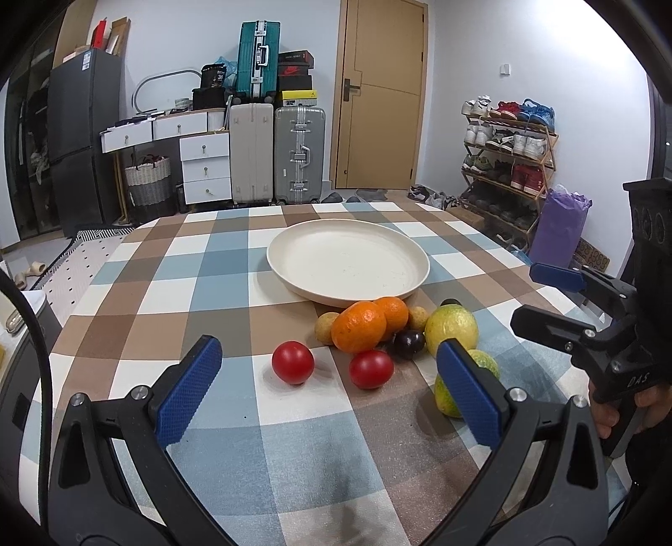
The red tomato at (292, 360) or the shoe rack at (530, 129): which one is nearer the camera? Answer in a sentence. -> The red tomato at (292, 360) and the shoe rack at (530, 129) differ in depth, and the closer of them is the red tomato.
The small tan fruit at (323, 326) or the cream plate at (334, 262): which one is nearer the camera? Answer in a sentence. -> The small tan fruit at (323, 326) and the cream plate at (334, 262) differ in depth, and the closer of them is the small tan fruit.
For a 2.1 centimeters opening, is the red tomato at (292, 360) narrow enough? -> No.
